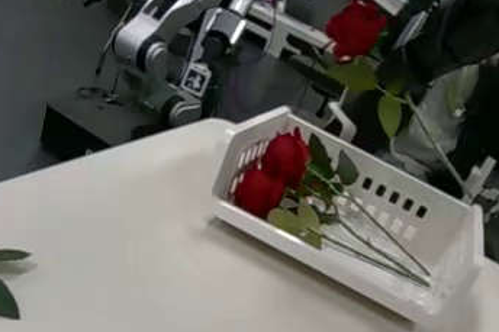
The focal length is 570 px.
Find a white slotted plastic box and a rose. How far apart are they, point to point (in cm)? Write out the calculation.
White slotted plastic box: pixel (421, 306), depth ≈ 71.5 cm
Rose: pixel (354, 26), depth ≈ 71.5 cm
Offset in the image plane ≈ 36.3 cm
Depth offset = 71.5 - 71.5 = 0.0 cm
Straight-line distance = √(offset in the image plane² + depth offset²) = √(36.3² + 0.0²) = 36.3 cm
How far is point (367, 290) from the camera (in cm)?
72.5
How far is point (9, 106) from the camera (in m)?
2.575
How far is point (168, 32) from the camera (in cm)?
212.3
